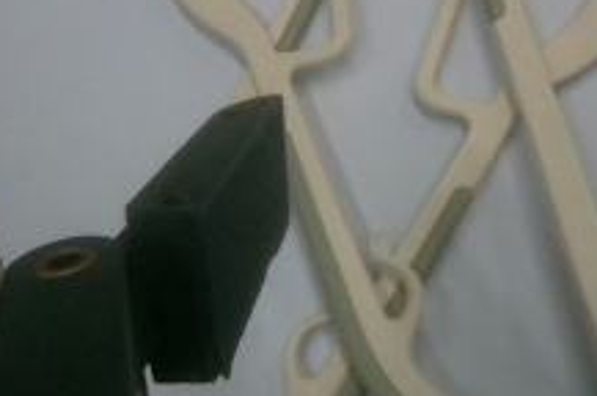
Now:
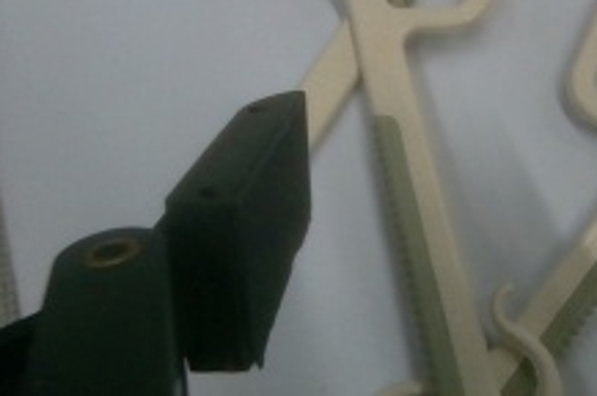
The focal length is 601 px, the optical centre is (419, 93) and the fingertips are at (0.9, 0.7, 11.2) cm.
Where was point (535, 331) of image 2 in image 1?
[405, 262]
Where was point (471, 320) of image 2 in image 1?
[357, 262]
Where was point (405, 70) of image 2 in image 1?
[293, 97]
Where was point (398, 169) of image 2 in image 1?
[294, 167]
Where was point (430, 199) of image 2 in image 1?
[319, 183]
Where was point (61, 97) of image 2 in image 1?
[32, 163]
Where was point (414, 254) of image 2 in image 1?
[309, 222]
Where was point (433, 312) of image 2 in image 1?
[327, 260]
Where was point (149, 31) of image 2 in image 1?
[97, 103]
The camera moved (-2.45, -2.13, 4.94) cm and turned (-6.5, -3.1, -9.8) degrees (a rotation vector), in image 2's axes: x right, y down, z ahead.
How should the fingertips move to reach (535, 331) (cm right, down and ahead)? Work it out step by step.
Match in image 1: (405, 262)
Lens distortion: small
Without the rotation = (405, 262) rotated by (6.5, 3.1, 9.8) degrees = (415, 189)
Parallax in y = 189 - 331 = -142 px
Pixels from centre = 189 - 93 = 96 px
Depth = (focal length * move down - pixels from centre * move ahead) / parallax = (601 * (-2.13) - 96 * 4.94) / (-142) = (-1280.13 - 474.24) / (-142) = -1754.37 / (-142) = 12.4 cm
Right of the camera = (x - centre x) * depth / focal length = (535 - 419) * 12.4 / 601 = 2.4 cm
Down from the camera = (y - centre y) * depth / focal length = (331 - 93) * 12.4 / 601 = 4.9 cm
Offset = (right, down, depth) - fingertips = (2.4, 4.9, 12.4) - (0.9, 0.7, 11.2) = (1.5, 4.2, 1.2) cm
Between the fingers? no
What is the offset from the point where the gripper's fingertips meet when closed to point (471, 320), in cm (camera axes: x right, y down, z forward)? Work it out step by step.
Match in image 1: (357, 262)
Lens distortion: small
Without the rotation = (357, 262) rotated by (6.5, 3.1, 9.8) degrees = (369, 180)
Parallax in y = 180 - 320 = -140 px
Pixels from centre = 180 - 93 = 87 px
Depth = (focal length * move down - pixels from centre * move ahead) / parallax = (601 * (-2.13) - 87 * 4.94) / (-140) = (-1280.13 - 429.78) / (-140) = -1709.91 / (-140) = 12.2 cm
Right of the camera = (x - centre x) * depth / focal length = (471 - 419) * 12.2 / 601 = 1.1 cm
Down from the camera = (y - centre y) * depth / focal length = (320 - 93) * 12.2 / 601 = 4.6 cm
Offset = (right, down, depth) - fingertips = (1.1, 4.6, 12.2) - (0.9, 0.7, 11.2) = (0.2, 3.9, 1.0) cm
Between the fingers? no
